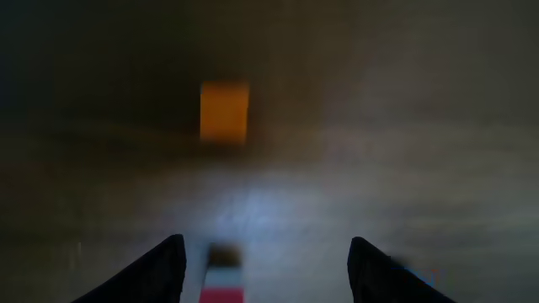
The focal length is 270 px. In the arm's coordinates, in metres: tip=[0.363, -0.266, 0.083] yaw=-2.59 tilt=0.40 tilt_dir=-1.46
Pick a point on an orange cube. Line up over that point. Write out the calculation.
Orange cube: pixel (225, 111)
Going straight down, the gripper lands at: (249, 190)
Gap right in the image ≈ -0.014 m
Gap up in the image ≈ 0.052 m
Image right, in the arm's axes = (cos(yaw), sin(yaw)) = (cos(-2.59), sin(-2.59)) = (-0.852, -0.524)
Image up, in the arm's axes = (-sin(yaw), cos(yaw)) = (0.524, -0.852)
Move = gap right · image right + gap up · image up = -0.014 · (-0.852, -0.524) + 0.052 · (0.524, -0.852) = (0.039, -0.037) m
New position = tip + move = (0.363, -0.266) + (0.039, -0.037) = (0.402, -0.303) m
Length of the move = √(0.039² + (-0.037)²) = 0.054 m
Already lined up (within 0.02 m)? 0.054 ≥ 0.02, so no
